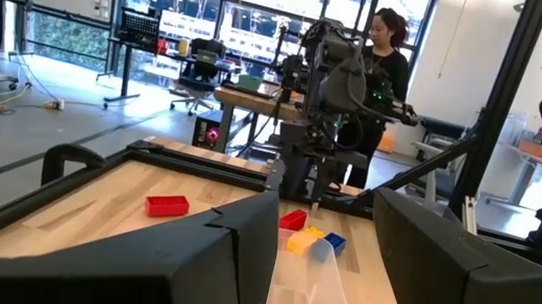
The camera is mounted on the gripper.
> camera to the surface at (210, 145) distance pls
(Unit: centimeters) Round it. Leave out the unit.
275
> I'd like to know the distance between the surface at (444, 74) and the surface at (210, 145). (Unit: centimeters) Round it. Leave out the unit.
308
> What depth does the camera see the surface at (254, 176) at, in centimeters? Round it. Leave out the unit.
79
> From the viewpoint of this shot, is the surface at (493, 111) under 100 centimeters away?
yes
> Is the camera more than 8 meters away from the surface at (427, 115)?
no
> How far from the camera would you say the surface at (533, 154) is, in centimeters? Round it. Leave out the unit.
335
